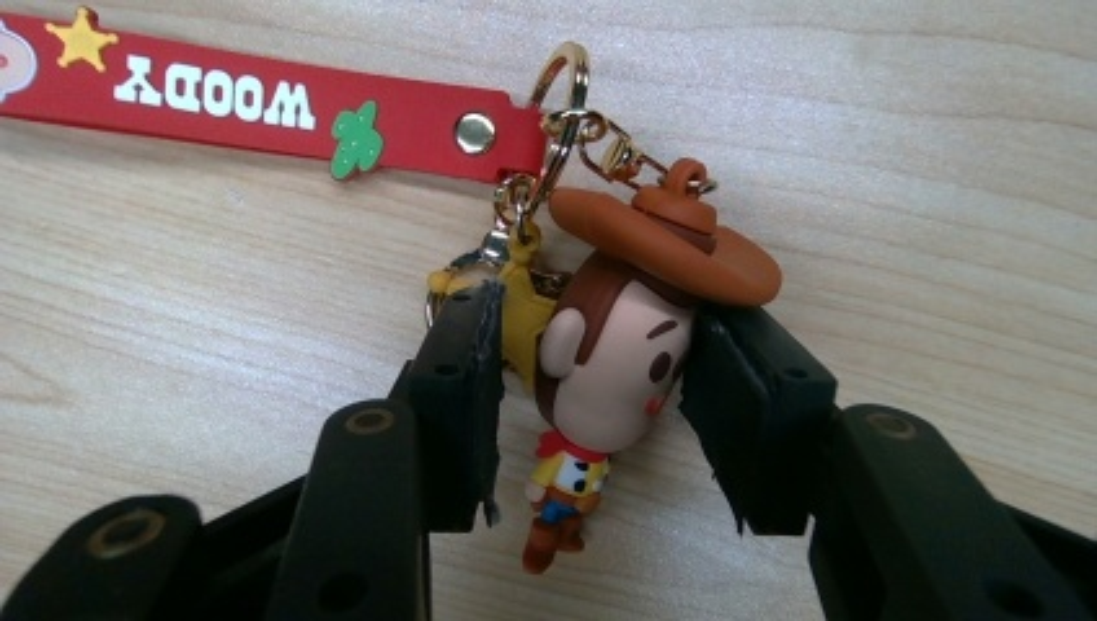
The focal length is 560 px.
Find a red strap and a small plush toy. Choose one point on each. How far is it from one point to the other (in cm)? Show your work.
Red strap: at (177, 91), depth ~ 9.8 cm
Small plush toy: at (671, 262), depth ~ 7.4 cm
Gap across the image ~ 8.7 cm
Depth gap = 9.8 - 7.4 = 2.4 cm
Straight-line distance = sqrt(gap across the image**2 + depth gap**2) = sqrt(8.7**2 + 2.4**2) = 9.0 cm
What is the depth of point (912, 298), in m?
0.112
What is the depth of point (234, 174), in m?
0.110
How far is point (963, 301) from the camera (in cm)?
11.3
